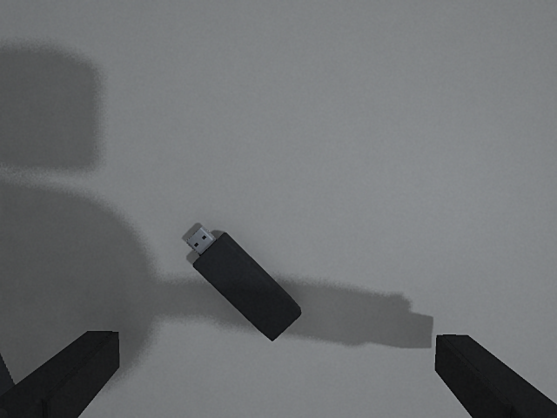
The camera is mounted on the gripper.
To aim at the plug at pixel x=244, y=283, must I shift up or down in what my camera sees?
Needs to go up.

With depth held fixed, what translation aligns the gripper with pixel x=356, y=194?
Adjust 1.1 inches right and 2.0 inches up.

From the wrist camera view, how far is pixel x=357, y=90 from the fingertips?
Pixel x=357, y=90 is 3.6 inches away.

